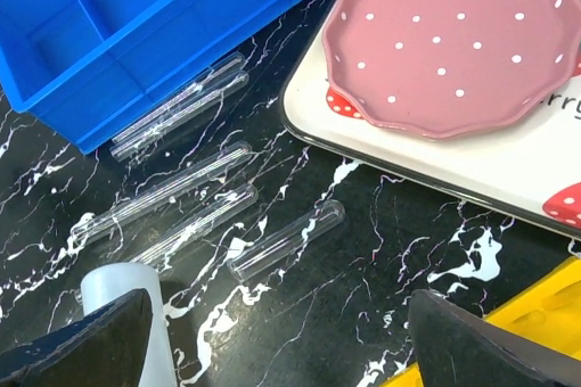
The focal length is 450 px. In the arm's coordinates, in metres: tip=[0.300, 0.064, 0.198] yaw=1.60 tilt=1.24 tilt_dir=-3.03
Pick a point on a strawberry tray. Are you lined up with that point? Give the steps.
Strawberry tray: at (564, 171)
Where the gripper would land if lowered vertically: (344, 357)
Error right in the image ≈ 0.165 m
Error up in the image ≈ 0.123 m
Image right, in the arm's axes = (cos(yaw), sin(yaw)) = (cos(1.60), sin(1.60)) = (-0.029, 1.000)
Image up, in the arm's axes = (-sin(yaw), cos(yaw)) = (-1.000, -0.029)
Move = error right × image right + error up × image up = 0.165 × (-0.029, 1.000) + 0.123 × (-1.000, -0.029) = (-0.128, 0.161) m
Goal = tip + move = (0.300, 0.064) + (-0.128, 0.161) = (0.172, 0.225) m
Length of the move = √((-0.128)² + 0.161²) = 0.206 m
Lined up (within 0.02 m)? 0.206 ≥ 0.02, so no
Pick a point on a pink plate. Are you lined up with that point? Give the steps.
Pink plate: at (442, 49)
Where the gripper would land if lowered vertically: (344, 357)
Error right in the image ≈ 0.095 m
Error up in the image ≈ 0.239 m
Image right, in the arm's axes = (cos(yaw), sin(yaw)) = (cos(1.60), sin(1.60)) = (-0.029, 1.000)
Image up, in the arm's axes = (-sin(yaw), cos(yaw)) = (-1.000, -0.029)
Move = error right × image right + error up × image up = 0.095 × (-0.029, 1.000) + 0.239 × (-1.000, -0.029) = (-0.242, 0.088) m
Goal = tip + move = (0.300, 0.064) + (-0.242, 0.088) = (0.058, 0.152) m
Length of the move = √((-0.242)² + 0.088²) = 0.258 m
Lined up (within 0.02 m)? 0.258 ≥ 0.02, so no
